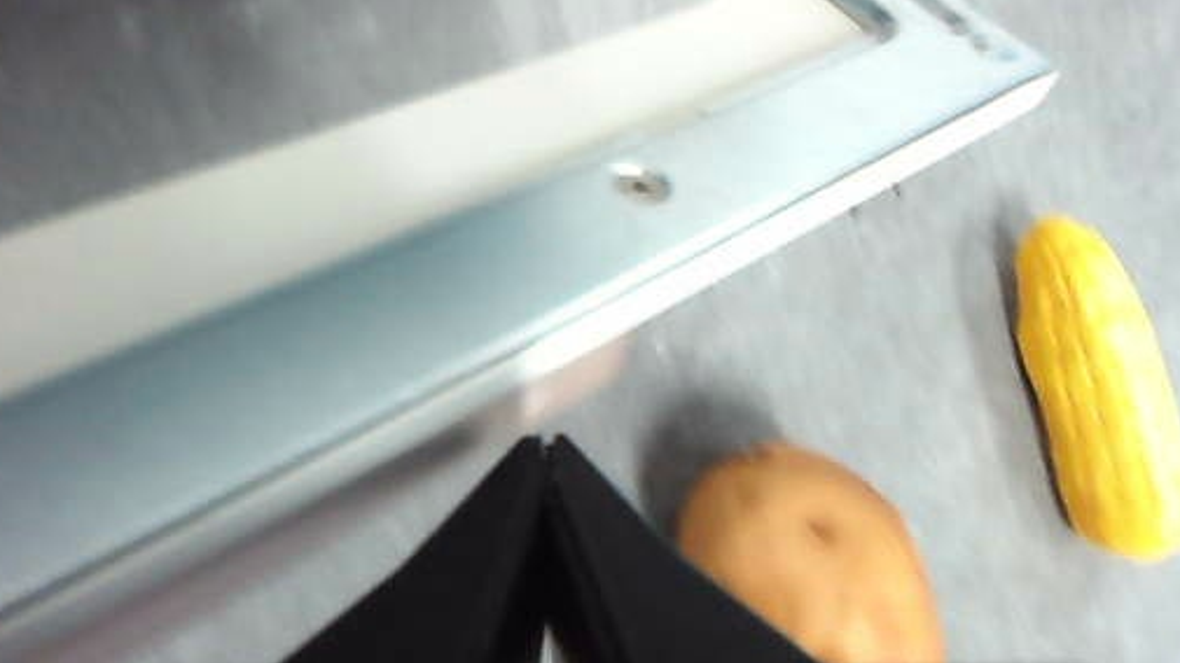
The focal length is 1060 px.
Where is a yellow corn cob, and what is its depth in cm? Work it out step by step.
Position in the image: (1125, 468)
Edges: (1050, 217), (1151, 560)
Apparent span = √((1151 - 1050)² + (560 - 217)²) = 358 px
Physical span ≈ 13.3 cm
Distance = focal length × physical span / apparent span = 1060 × 13.3 / 358 = 39.4 cm
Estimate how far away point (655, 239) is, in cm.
12.8
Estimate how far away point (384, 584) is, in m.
0.093
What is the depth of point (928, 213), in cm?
38.3
